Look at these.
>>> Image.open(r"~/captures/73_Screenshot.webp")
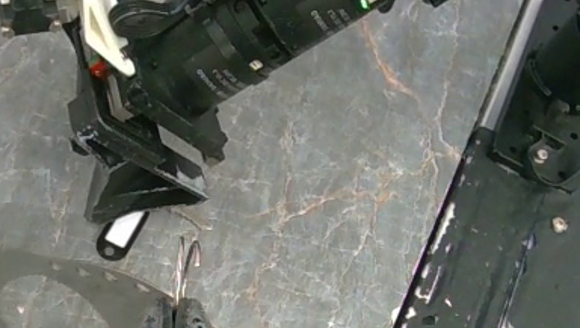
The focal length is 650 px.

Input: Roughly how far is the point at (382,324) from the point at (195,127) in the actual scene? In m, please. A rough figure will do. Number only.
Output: 0.20
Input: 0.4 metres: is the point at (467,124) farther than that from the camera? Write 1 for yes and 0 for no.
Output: 1
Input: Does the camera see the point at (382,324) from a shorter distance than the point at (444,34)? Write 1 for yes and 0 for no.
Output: 1
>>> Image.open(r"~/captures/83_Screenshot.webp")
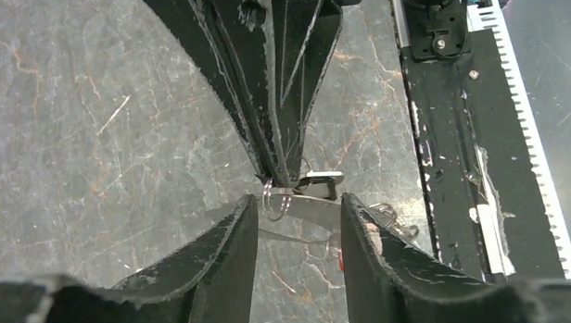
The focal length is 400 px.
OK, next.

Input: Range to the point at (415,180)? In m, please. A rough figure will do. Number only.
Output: 0.44
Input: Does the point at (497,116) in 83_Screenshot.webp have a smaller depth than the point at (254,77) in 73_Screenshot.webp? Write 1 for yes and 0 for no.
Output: 0
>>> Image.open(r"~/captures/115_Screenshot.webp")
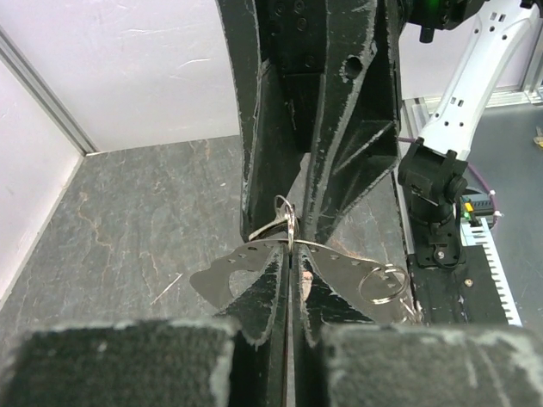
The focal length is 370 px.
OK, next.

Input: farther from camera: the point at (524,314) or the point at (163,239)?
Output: point at (163,239)
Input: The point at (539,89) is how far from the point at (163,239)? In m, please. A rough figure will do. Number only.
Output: 0.80
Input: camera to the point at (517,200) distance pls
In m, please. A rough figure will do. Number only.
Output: 0.57
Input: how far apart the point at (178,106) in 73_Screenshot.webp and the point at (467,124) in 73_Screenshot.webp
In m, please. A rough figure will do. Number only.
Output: 0.29
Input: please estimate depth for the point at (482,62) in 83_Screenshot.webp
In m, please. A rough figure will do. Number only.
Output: 0.46
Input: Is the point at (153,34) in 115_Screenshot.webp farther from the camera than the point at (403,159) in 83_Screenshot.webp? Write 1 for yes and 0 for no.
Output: 1
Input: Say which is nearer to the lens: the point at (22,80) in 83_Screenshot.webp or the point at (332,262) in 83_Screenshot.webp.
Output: point at (332,262) in 83_Screenshot.webp
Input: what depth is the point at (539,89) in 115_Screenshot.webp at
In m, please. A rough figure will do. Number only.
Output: 0.71
